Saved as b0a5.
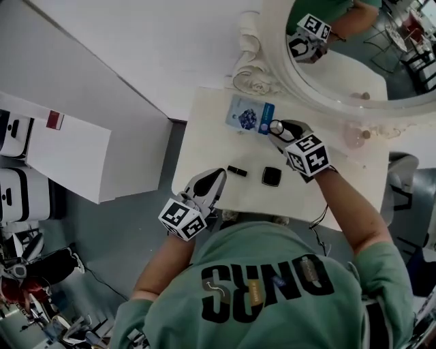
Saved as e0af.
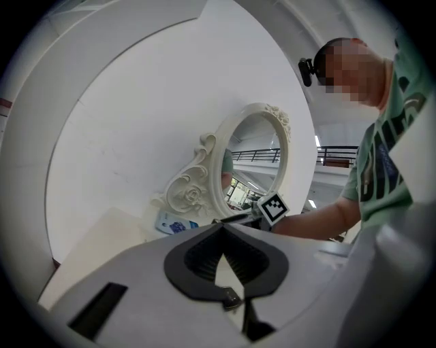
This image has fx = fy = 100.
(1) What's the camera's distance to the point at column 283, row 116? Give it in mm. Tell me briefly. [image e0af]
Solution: Roughly 530 mm.
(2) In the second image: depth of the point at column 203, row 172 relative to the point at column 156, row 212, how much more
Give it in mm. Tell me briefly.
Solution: 91 mm more distance.
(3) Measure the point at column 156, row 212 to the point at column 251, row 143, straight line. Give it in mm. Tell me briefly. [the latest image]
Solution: Just about 547 mm.
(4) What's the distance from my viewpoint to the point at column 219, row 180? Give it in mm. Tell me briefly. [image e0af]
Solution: Its depth is about 398 mm.
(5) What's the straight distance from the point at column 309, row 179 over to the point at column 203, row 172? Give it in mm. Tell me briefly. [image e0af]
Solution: ~1282 mm
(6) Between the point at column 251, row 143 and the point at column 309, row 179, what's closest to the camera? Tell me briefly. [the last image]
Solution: The point at column 251, row 143, by the look of it.
